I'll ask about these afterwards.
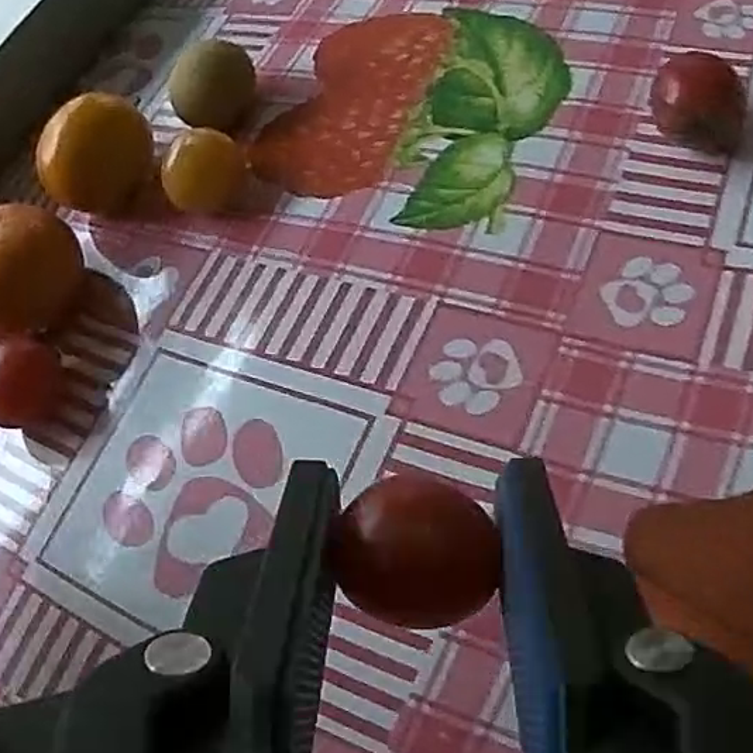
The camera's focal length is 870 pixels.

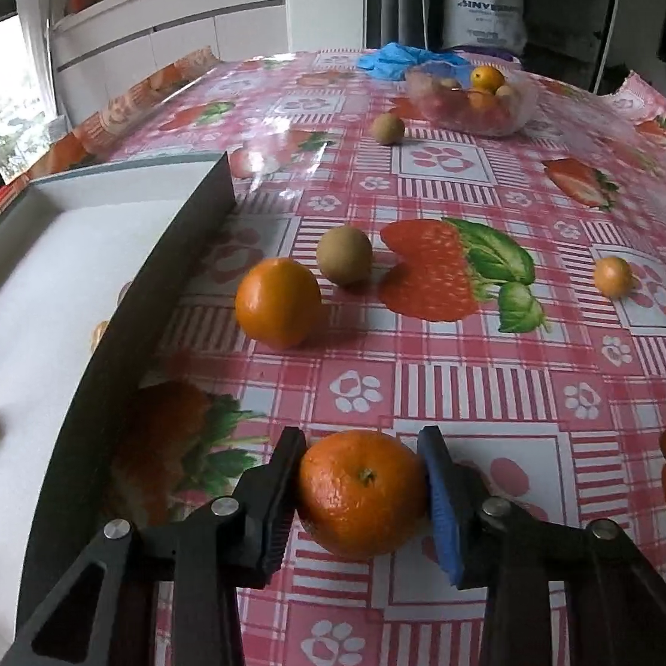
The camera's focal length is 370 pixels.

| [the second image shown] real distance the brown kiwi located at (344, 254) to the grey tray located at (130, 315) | 10cm |
